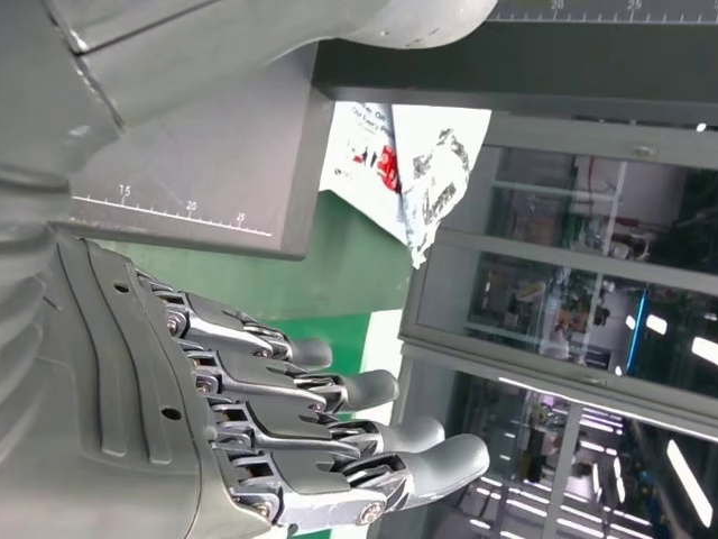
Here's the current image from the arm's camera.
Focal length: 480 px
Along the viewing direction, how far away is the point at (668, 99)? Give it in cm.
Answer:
27.9 cm
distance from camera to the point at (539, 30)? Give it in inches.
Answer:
12.3 in
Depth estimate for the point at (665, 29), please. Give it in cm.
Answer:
28.1 cm
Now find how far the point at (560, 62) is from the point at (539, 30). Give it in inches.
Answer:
1.1 in
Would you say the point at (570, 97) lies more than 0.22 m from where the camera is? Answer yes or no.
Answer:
Yes
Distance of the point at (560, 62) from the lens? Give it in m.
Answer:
0.305 m
